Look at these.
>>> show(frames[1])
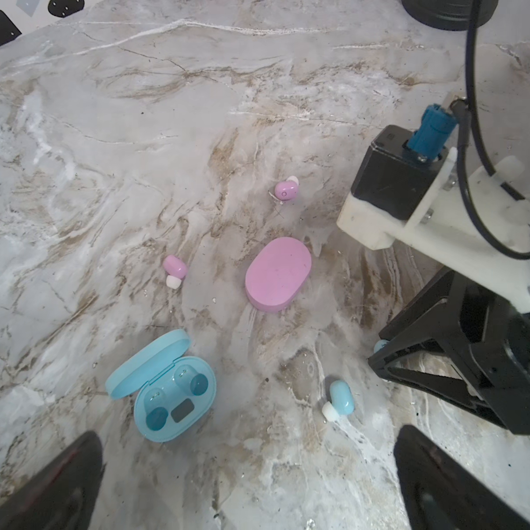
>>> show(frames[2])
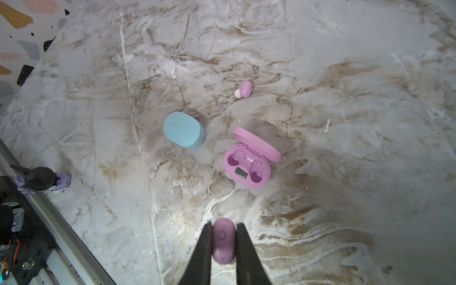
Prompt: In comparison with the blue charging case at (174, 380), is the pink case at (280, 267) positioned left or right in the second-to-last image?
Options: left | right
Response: right

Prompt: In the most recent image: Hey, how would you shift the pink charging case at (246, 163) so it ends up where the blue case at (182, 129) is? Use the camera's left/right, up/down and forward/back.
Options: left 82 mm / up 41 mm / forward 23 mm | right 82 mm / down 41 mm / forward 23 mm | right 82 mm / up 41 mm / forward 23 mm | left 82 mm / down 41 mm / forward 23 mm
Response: left 82 mm / up 41 mm / forward 23 mm

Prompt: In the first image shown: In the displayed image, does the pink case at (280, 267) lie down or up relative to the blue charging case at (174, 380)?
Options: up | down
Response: up

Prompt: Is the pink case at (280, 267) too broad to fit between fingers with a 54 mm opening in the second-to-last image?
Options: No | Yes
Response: No

